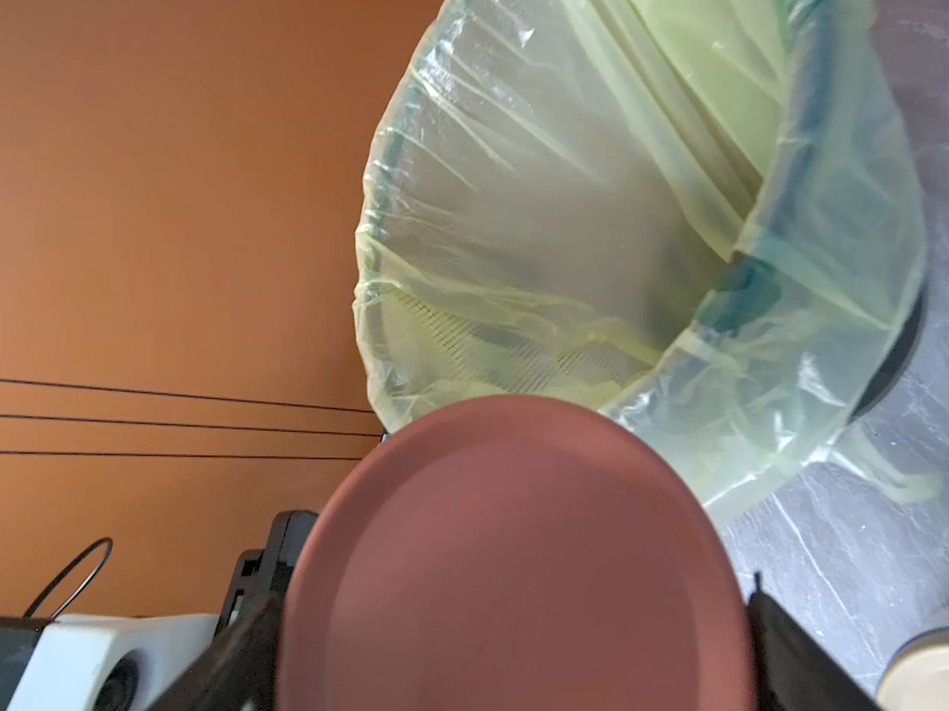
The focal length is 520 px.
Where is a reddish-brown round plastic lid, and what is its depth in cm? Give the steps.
Position in the image: (515, 635)
Edge pixels: (287, 598), (740, 598)
Apparent size = 740 - 287 = 453 px
True size ≈ 7.3 cm
Distance from the camera = focal length * true size / apparent size = 520 * 7.3 / 453 = 8.4 cm
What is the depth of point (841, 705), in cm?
6.8
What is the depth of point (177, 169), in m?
0.553
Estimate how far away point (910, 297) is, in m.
0.137
